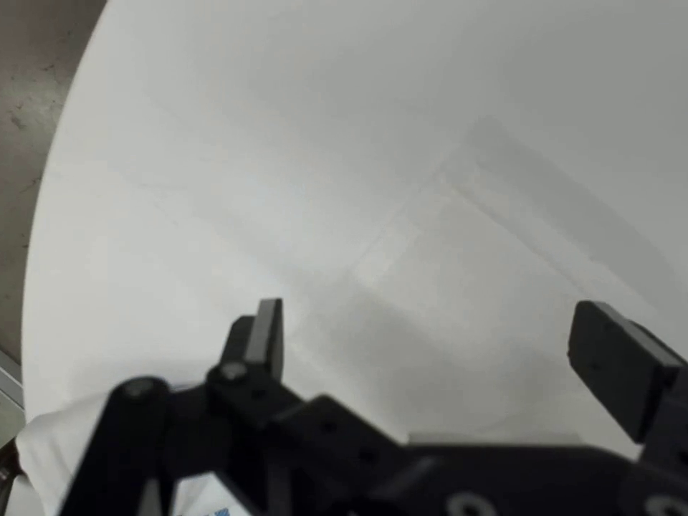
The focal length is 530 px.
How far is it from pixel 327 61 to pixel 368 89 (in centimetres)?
2.1

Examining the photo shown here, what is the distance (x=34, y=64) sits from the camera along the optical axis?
1.132 m

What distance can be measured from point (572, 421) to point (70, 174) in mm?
275

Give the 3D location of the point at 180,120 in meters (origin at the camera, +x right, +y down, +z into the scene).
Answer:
(-0.077, -0.065, 0.246)

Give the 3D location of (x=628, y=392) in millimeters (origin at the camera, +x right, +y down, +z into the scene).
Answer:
(71, 34, 135)

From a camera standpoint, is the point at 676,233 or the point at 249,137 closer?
the point at 676,233

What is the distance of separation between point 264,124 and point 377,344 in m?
0.116

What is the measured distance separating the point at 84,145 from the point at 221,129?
0.258 ft

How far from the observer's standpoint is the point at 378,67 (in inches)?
8.53

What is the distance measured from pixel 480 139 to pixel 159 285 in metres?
0.178

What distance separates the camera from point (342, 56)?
0.219m

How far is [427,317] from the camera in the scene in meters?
0.244

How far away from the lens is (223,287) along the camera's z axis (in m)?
0.268

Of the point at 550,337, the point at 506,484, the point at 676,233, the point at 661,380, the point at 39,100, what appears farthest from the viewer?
the point at 39,100

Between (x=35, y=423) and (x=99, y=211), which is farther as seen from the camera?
(x=35, y=423)

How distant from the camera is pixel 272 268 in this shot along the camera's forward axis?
0.257m

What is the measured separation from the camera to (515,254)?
0.225 metres

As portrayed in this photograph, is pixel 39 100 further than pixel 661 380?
Yes

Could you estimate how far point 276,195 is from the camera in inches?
9.63

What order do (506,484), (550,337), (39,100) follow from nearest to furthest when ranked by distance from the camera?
(506,484) → (550,337) → (39,100)

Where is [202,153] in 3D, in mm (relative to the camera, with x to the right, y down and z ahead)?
(-67, -50, 248)

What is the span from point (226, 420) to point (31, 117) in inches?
51.87

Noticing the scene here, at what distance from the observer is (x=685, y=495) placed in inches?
3.03
